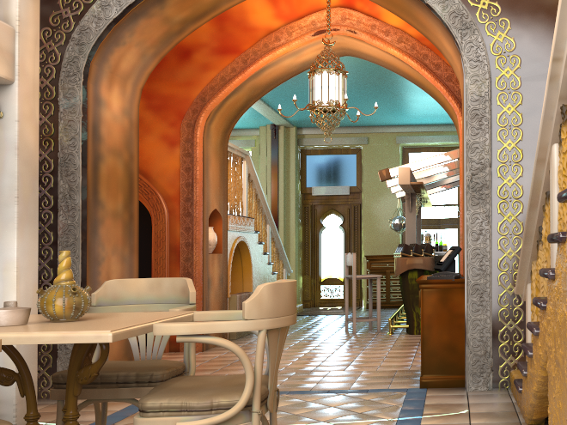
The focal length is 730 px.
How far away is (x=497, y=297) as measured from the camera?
6.61 metres

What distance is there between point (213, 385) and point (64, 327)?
0.74 meters

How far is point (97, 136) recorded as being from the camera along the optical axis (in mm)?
7778

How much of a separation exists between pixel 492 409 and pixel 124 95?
5126mm

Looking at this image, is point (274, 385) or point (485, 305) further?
point (485, 305)

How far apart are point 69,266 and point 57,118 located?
4.18 meters

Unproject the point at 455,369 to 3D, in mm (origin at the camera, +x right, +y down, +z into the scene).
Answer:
(1639, 1495, 6742)

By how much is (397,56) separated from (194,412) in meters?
7.63

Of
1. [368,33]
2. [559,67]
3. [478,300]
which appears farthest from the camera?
[368,33]

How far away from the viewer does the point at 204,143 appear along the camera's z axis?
10820 mm

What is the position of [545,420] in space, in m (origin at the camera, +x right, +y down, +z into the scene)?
(1.98, 1.57, 5.19)

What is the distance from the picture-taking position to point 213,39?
10749mm

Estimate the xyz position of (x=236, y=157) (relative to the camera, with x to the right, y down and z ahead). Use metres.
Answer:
(-0.73, -0.90, 12.60)

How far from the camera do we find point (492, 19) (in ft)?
22.2

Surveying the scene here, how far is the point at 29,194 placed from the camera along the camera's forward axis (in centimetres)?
548

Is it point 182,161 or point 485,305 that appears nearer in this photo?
point 485,305

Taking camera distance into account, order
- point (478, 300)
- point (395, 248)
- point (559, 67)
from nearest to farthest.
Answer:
point (559, 67) → point (478, 300) → point (395, 248)

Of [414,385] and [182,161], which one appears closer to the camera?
[414,385]

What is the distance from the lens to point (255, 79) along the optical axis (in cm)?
1095

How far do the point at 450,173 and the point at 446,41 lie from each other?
21.1 feet

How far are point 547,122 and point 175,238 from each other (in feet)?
24.2

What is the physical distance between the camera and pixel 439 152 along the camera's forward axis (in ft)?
58.2

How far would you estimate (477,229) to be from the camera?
21.6ft
